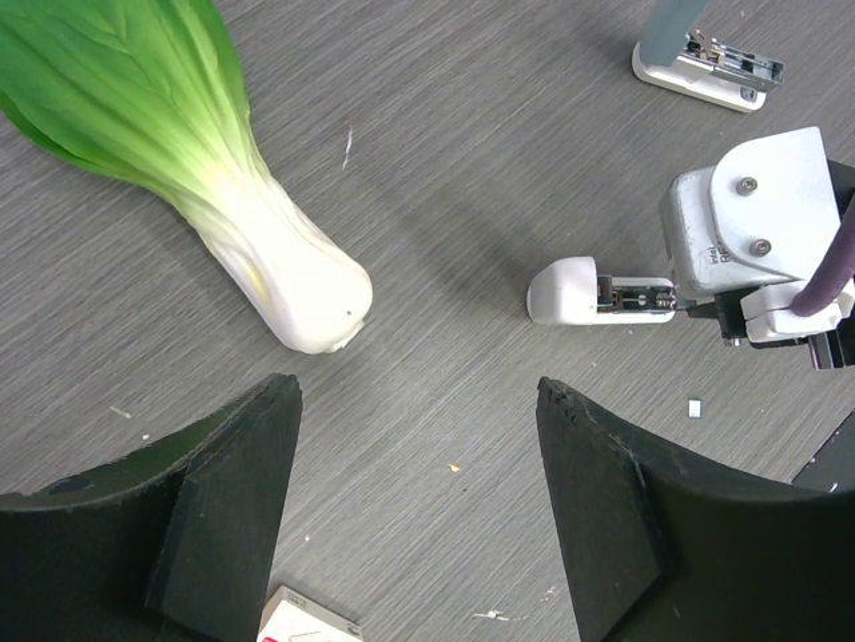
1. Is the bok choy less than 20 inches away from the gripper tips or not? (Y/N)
Y
